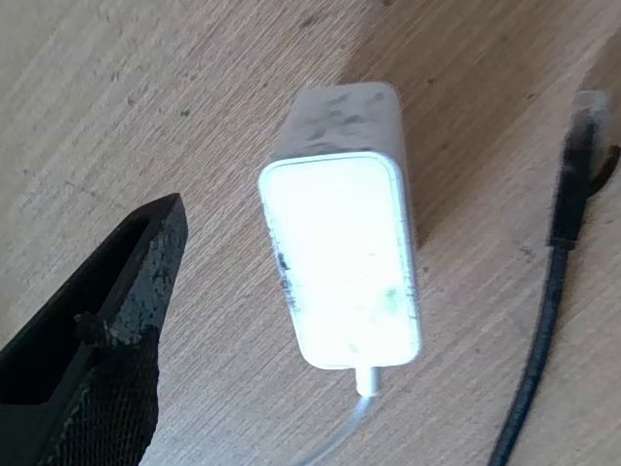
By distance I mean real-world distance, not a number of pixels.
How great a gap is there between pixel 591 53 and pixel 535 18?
0.056 feet

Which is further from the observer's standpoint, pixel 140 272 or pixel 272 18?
pixel 272 18

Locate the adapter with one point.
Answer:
[341,252]

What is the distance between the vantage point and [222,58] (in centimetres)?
17.9

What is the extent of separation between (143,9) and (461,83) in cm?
9.0

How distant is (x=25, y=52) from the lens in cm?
19.1

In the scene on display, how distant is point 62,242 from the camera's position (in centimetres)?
20.4

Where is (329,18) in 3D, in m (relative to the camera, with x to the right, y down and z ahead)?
(0.006, -0.058, 0.170)

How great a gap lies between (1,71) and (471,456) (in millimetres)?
184

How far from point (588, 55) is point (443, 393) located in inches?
4.17

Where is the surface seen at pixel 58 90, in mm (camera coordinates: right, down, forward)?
(-72, -42, 192)

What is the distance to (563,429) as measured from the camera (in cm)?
18.5

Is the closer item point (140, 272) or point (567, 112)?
point (140, 272)

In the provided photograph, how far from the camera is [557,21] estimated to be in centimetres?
15.8

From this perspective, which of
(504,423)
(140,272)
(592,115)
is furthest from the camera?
(504,423)

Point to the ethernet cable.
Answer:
(565, 208)

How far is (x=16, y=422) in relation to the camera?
7.2cm

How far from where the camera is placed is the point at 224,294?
0.645 ft

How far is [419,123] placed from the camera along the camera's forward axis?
0.563ft
